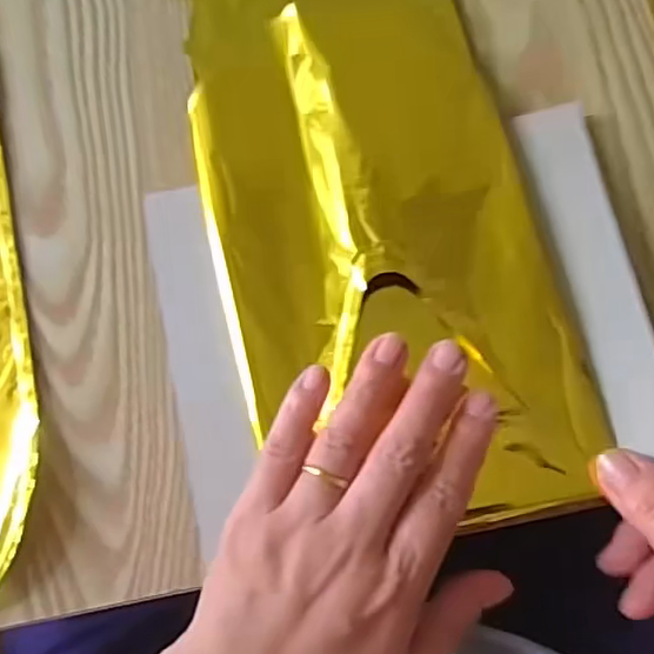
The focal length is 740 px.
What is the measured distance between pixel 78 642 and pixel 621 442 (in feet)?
1.307

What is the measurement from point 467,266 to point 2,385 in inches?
7.92

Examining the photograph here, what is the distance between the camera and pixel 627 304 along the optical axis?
0.982 feet

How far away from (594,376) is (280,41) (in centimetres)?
19.8

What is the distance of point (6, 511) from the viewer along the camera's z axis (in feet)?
0.962

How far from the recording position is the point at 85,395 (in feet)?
1.028

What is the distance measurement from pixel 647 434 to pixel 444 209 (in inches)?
4.79

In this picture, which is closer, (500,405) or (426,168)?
(500,405)

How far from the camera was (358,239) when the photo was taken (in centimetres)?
31.4

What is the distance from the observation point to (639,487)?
26.0 centimetres

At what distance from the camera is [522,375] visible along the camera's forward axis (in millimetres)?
291

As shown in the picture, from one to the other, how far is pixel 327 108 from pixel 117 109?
0.097 m

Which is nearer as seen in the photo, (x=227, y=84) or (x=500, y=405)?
(x=500, y=405)

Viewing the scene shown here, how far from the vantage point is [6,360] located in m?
0.318

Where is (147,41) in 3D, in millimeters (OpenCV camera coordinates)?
(-81, -126, 359)

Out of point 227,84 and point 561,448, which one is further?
point 227,84

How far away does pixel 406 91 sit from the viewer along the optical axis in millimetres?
338

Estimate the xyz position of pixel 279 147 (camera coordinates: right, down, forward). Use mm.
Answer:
(-20, -74, 330)

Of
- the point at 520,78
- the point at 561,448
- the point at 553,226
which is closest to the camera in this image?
the point at 561,448

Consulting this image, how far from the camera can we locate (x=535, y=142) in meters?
0.332

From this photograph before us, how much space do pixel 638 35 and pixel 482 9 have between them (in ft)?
0.231

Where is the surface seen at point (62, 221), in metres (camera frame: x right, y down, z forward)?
(-0.116, -0.044, 0.336)

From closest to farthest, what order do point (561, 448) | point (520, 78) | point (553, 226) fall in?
1. point (561, 448)
2. point (553, 226)
3. point (520, 78)
